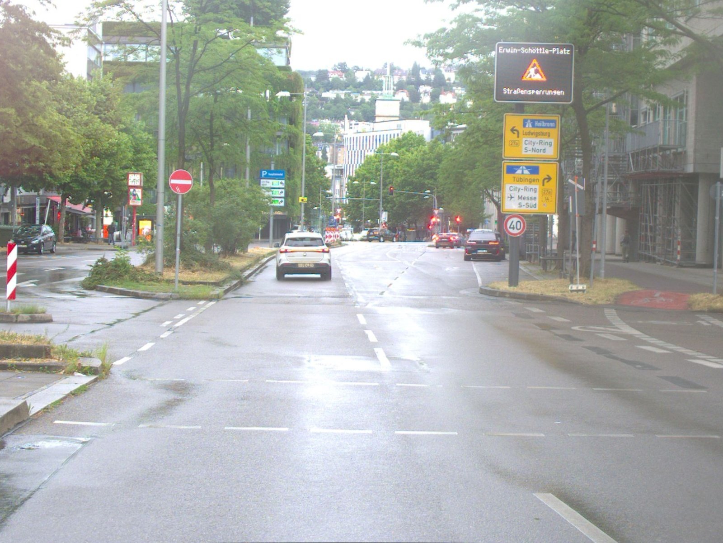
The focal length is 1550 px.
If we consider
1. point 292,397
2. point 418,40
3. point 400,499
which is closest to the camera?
point 400,499

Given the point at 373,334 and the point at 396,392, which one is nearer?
the point at 396,392

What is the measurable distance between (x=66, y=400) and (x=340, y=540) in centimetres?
641

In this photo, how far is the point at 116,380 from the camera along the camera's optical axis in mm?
16509

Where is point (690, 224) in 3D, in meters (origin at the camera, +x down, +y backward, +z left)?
(-2.14, -71.96, -15.22)

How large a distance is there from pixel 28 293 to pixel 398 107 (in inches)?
649

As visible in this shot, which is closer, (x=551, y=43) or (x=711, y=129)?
(x=551, y=43)

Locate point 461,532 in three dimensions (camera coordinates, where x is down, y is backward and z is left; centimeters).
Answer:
(139, -830, -53)

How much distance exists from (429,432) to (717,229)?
56.1 meters

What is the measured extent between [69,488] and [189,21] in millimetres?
37418

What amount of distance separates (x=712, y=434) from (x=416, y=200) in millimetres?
29446

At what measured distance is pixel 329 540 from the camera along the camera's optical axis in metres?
8.05

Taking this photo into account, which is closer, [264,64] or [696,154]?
[264,64]

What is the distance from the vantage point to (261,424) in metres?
13.0

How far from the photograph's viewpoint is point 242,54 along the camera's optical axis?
47752 mm

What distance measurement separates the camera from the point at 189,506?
905 cm

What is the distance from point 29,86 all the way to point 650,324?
47118 millimetres

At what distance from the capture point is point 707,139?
6646 centimetres

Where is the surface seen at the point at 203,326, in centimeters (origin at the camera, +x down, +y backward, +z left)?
(94, -2633, 269)

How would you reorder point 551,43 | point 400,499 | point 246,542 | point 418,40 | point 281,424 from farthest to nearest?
1. point 418,40
2. point 551,43
3. point 281,424
4. point 400,499
5. point 246,542

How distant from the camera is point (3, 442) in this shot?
36.6 feet

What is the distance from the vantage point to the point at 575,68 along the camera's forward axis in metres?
41.4

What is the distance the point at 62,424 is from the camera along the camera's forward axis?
495 inches
